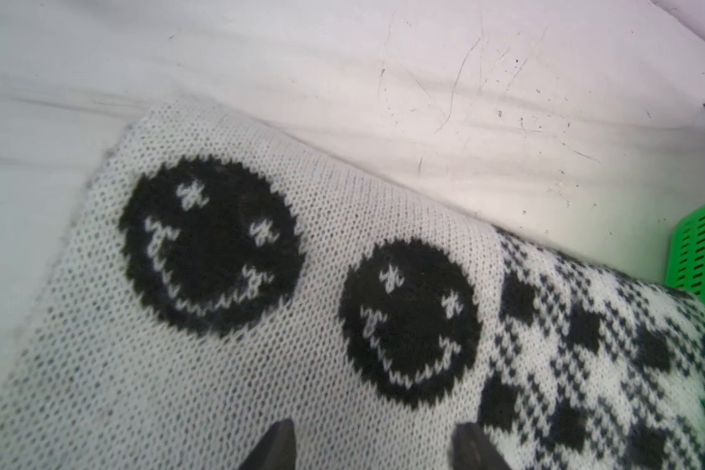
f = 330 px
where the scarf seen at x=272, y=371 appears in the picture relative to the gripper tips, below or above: Above.
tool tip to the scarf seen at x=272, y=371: 2 inches.
